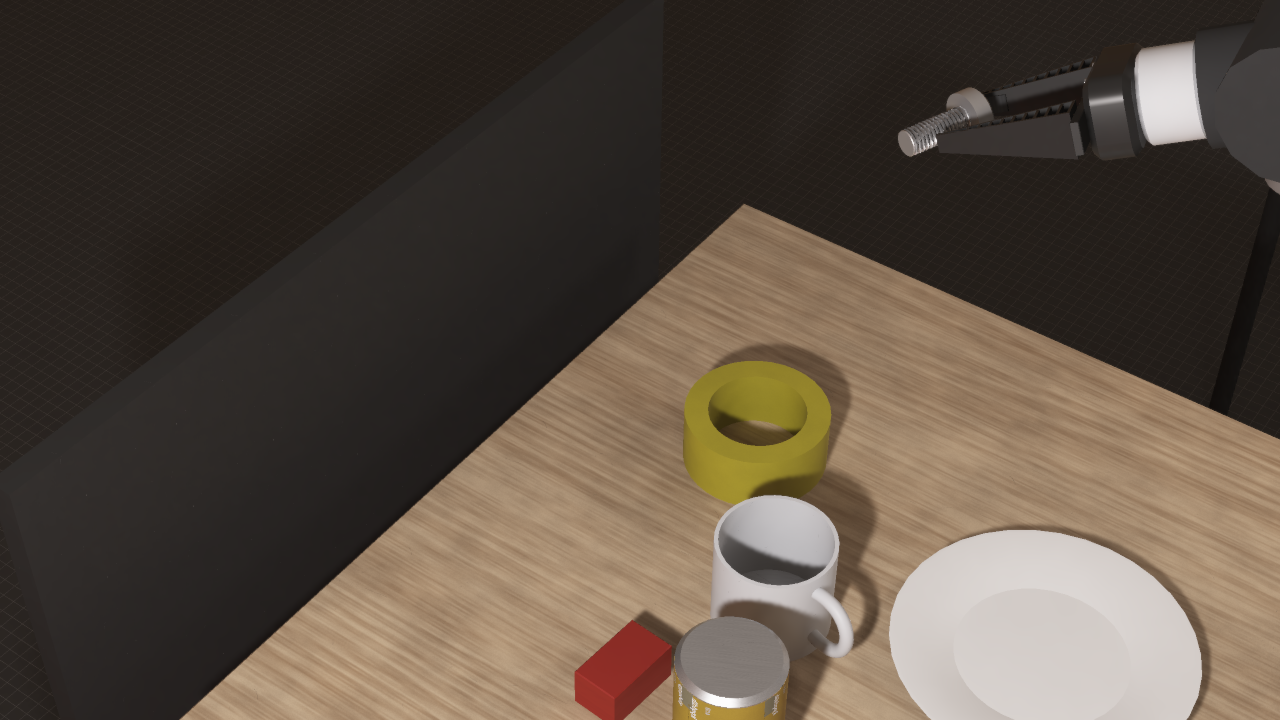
(1) How much is the distance from the plate at pixel (1042, 634) to the block at pixel (623, 672)? Reply in plain English.
Solution: About 0.31 m.
(2) Camera distance of the block at pixel (623, 672)? Reply in plain English.
Solution: It's roughly 1.38 m from the lens.
(3) Is the spot at (430, 26) further away from the camera than the mug at pixel (780, 557)? True or false?
Solution: true
(4) Is distance camera to the plate at pixel (1042, 634) smaller than 0.9 m? True or false?
Solution: false
(5) Are the camera and the spot at (48, 127) separated by more than 5 m? True or false?
Solution: false
(6) Measure the straight-line distance from the mug at pixel (780, 557) to the spot at (1164, 75). Reply in plain English.
Solution: Looks like 0.44 m.
(7) Depth to the spot at (789, 548), please. Reply in plain English.
Solution: The camera is 1.47 m from the spot at (789, 548).
